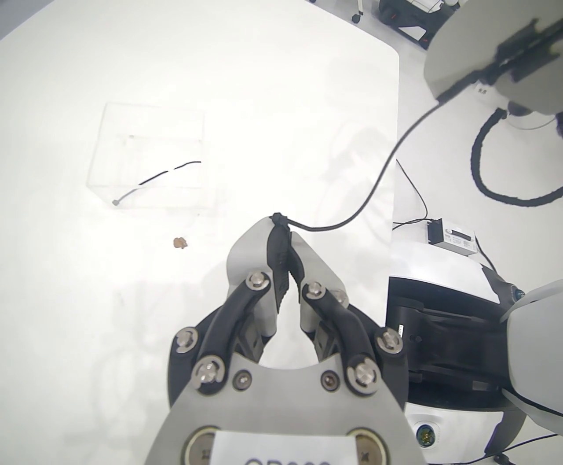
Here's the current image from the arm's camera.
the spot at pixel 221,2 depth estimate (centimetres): 34.2
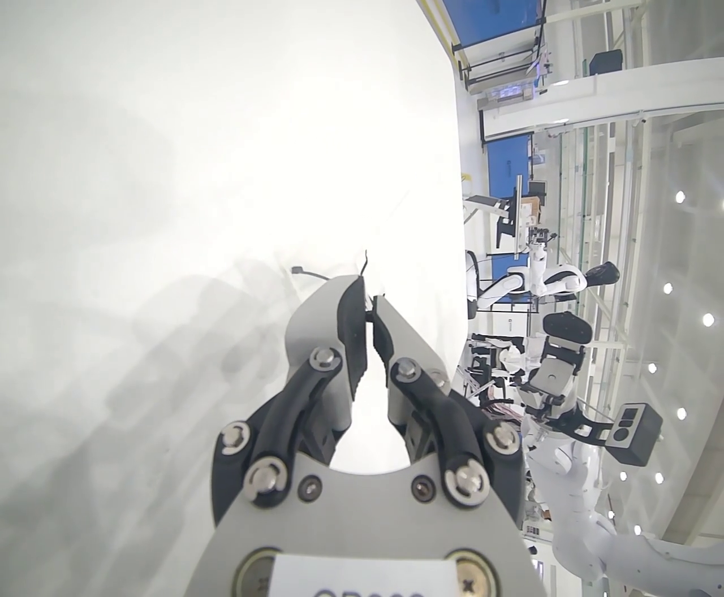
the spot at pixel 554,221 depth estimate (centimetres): 504.6
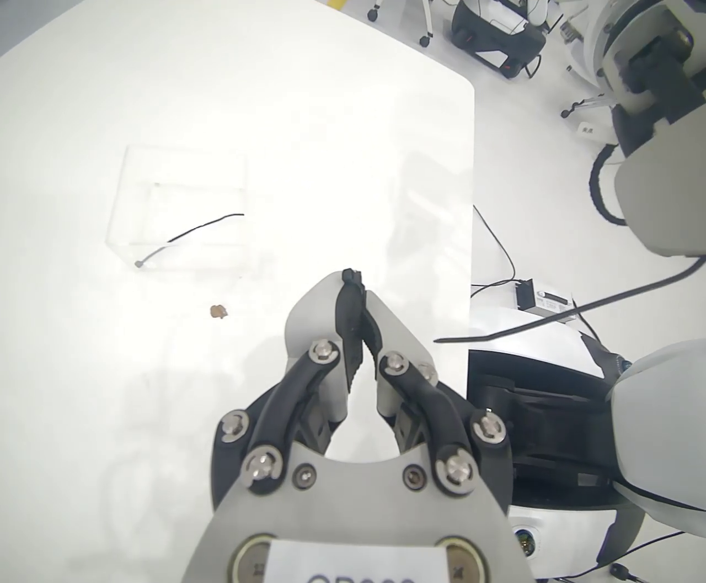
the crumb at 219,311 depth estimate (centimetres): 21.7
